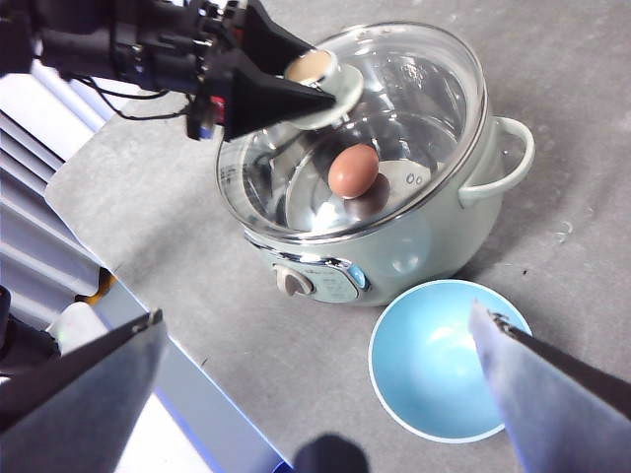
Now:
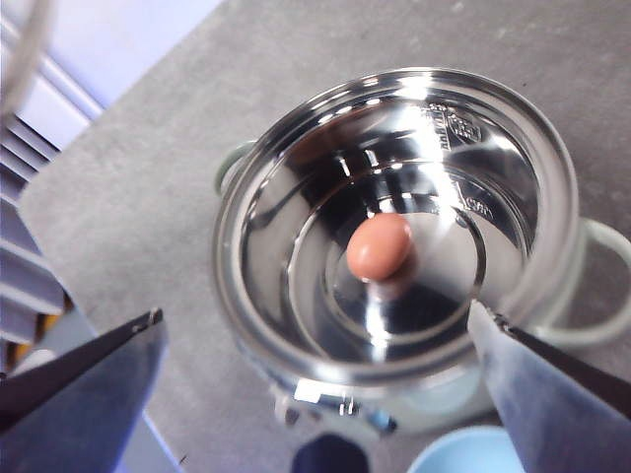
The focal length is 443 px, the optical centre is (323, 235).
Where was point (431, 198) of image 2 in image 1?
[393, 140]
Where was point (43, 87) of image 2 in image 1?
[54, 106]
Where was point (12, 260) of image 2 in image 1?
[25, 272]
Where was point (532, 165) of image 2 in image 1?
[459, 82]
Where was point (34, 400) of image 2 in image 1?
on the gripper
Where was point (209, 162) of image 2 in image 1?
[214, 141]
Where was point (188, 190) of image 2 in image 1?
[197, 164]
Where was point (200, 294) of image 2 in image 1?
[212, 241]
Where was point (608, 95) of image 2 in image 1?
[536, 55]
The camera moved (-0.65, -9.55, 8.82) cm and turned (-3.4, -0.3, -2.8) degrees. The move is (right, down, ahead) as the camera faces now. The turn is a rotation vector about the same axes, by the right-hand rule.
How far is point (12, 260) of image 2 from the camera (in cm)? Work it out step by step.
In image 1: (25, 272)
Lens distortion: small
With the camera's turn undone = (25, 272) rotated by (3.4, 0.3, 2.8) degrees = (28, 231)
Parallax in y = 231 - 260 = -29 px
Pixels from centre = 231 - 235 = -4 px
Depth = (focal length * move down - pixels from centre * move ahead) / parallax = (443 * (-9.55) - (-4) * 8.82) / (-29) = (-4230.65 - (-35.28)) / (-29) = -4195.37 / (-29) = 144.7 cm
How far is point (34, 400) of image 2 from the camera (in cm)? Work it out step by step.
In image 1: it moves with the camera, so can't triangulate
Depth by eye: about 7.8 cm
